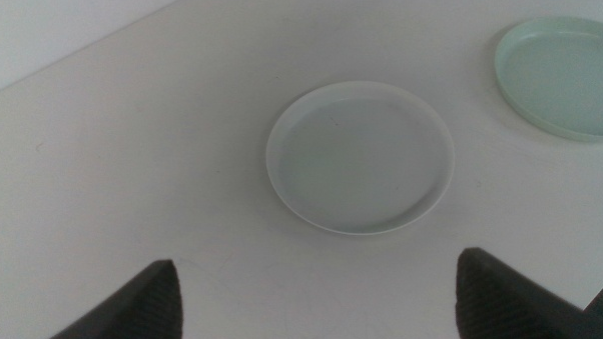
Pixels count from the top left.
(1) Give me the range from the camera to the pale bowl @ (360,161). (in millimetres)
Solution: Around 465 mm
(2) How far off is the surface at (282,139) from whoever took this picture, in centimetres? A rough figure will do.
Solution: Around 49 cm
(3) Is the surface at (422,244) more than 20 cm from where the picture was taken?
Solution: Yes
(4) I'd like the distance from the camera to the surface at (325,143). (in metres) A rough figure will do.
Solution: Around 0.48 m
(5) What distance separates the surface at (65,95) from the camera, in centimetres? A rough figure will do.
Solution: Around 56 cm
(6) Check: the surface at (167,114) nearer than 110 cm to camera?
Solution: Yes
